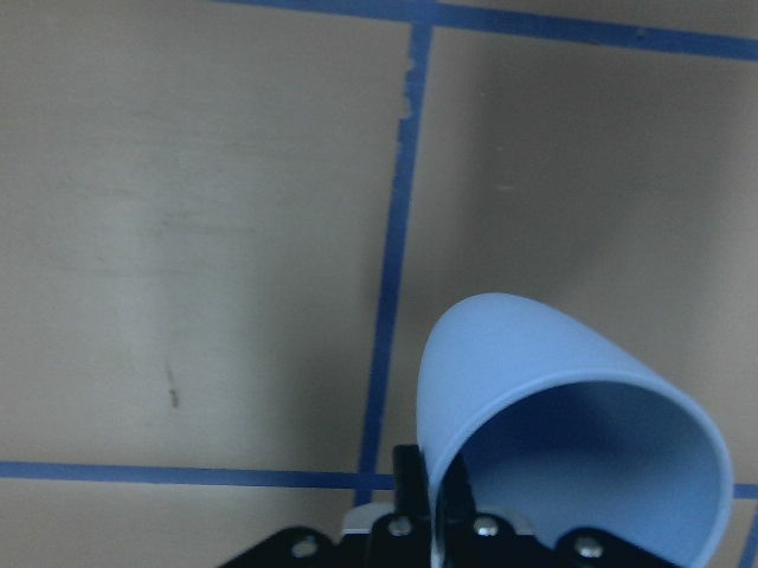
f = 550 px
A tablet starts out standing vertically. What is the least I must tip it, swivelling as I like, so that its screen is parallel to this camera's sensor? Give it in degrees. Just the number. 75
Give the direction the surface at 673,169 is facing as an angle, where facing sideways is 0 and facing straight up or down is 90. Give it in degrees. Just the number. 90
